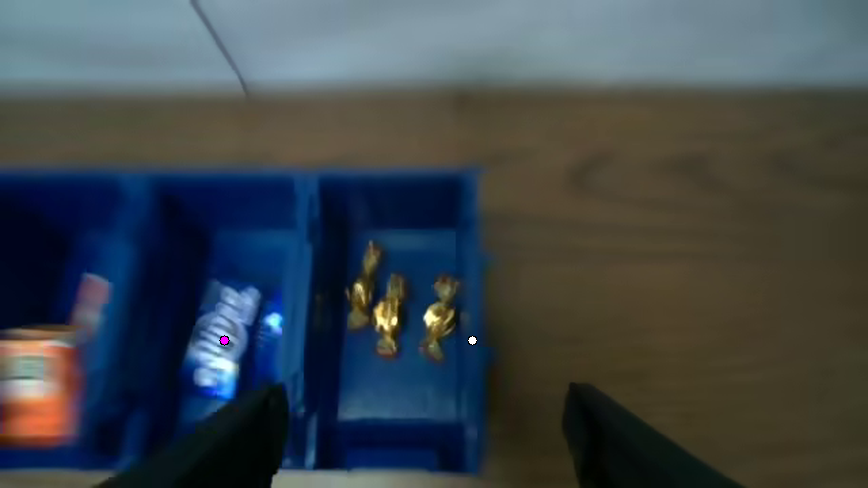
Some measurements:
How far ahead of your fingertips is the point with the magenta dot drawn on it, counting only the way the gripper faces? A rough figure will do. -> around 6 inches
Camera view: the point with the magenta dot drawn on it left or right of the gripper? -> left
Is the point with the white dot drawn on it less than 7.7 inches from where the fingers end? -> yes
